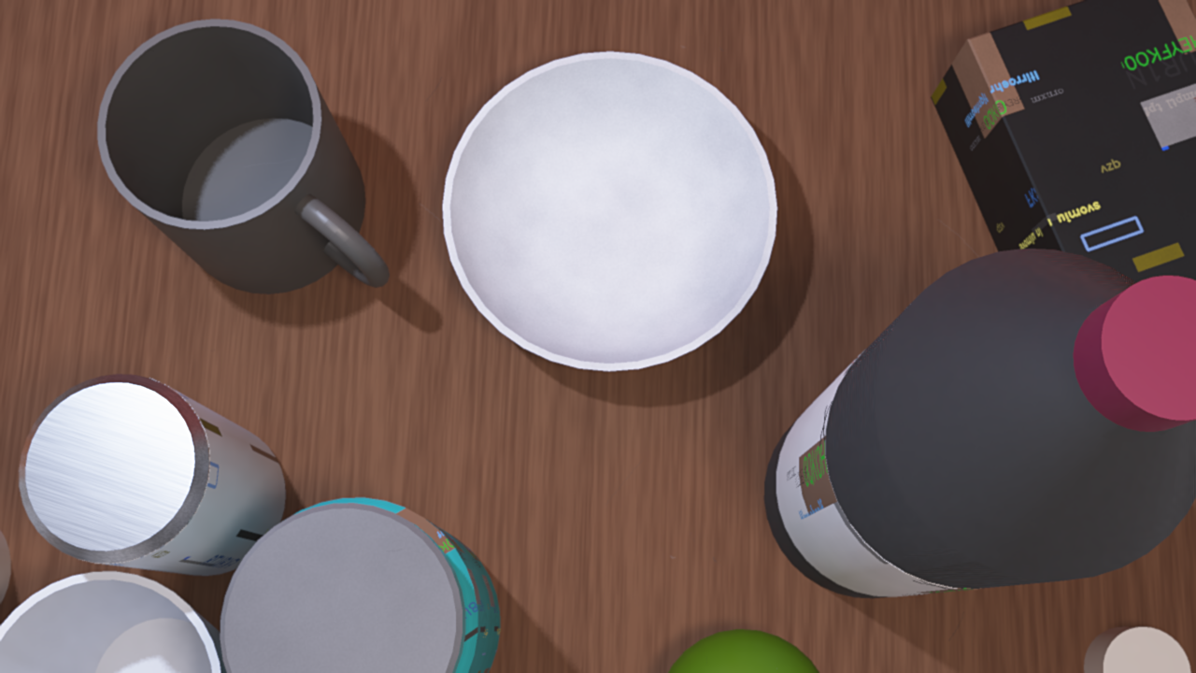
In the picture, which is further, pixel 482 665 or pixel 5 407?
pixel 5 407

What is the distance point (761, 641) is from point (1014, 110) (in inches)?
9.51

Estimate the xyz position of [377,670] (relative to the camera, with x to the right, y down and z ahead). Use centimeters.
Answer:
(-7.2, 10.9, 42.1)

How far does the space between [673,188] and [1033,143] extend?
6.18 inches

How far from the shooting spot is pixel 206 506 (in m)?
0.455

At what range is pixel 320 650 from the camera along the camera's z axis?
423mm

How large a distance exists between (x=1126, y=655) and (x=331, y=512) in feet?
1.079

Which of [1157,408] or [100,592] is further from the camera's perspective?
[100,592]

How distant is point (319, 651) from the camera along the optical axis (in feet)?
1.386

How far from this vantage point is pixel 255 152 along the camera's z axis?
1.953 ft

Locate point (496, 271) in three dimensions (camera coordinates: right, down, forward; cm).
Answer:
(-4.5, -2.9, 56.9)

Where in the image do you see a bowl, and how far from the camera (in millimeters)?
(609, 211), 589 millimeters

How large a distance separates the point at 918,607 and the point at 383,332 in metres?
0.264

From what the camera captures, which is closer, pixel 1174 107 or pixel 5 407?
pixel 1174 107

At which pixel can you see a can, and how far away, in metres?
[148,479], 0.445 metres

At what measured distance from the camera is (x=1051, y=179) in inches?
20.91

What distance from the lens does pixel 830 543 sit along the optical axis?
0.456 meters

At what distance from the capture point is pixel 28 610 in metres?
0.481

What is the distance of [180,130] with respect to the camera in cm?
56.6
